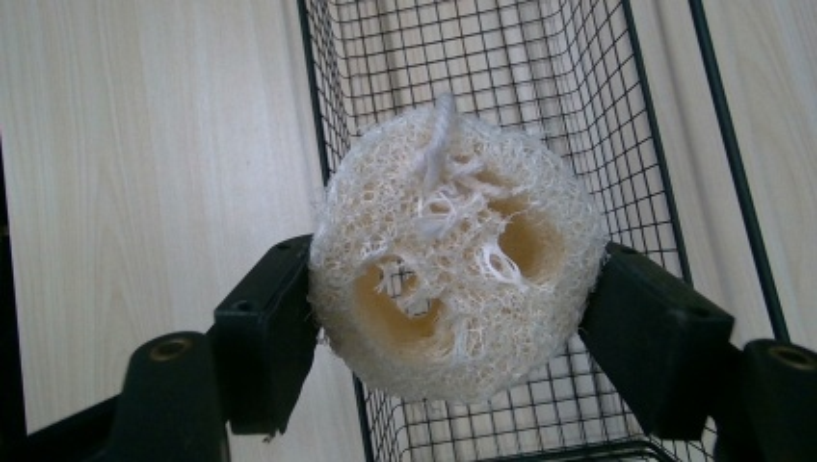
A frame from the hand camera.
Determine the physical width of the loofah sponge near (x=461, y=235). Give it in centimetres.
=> I'd say 6 centimetres.
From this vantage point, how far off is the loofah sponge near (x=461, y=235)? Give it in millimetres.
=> Somewhere near 79 millimetres.
